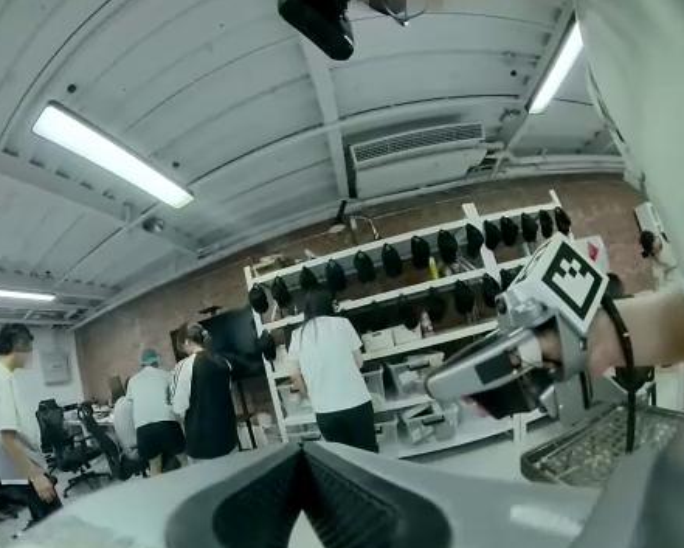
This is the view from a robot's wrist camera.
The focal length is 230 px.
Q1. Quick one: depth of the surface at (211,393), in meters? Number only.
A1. 1.083

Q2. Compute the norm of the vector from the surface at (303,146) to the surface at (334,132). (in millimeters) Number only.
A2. 359

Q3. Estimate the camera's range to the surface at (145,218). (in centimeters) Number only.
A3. 160.2

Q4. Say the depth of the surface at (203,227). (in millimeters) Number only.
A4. 2528

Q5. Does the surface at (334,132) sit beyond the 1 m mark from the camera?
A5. Yes.

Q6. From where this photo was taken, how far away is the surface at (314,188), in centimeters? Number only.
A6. 258.9

